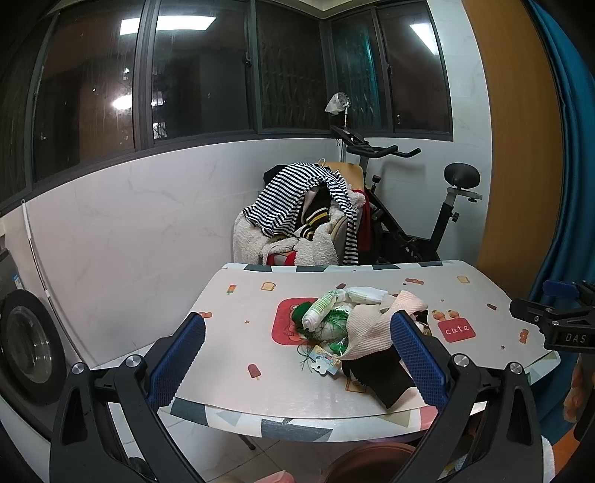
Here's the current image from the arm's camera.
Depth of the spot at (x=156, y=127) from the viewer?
approx. 96.0 centimetres
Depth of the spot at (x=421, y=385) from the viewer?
approx. 7.3 centimetres
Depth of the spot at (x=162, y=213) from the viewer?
approx. 98.8 centimetres
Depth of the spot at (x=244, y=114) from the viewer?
approx. 130.8 centimetres
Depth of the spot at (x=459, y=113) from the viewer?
approx. 92.2 centimetres
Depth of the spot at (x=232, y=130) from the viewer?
approx. 128.3 centimetres
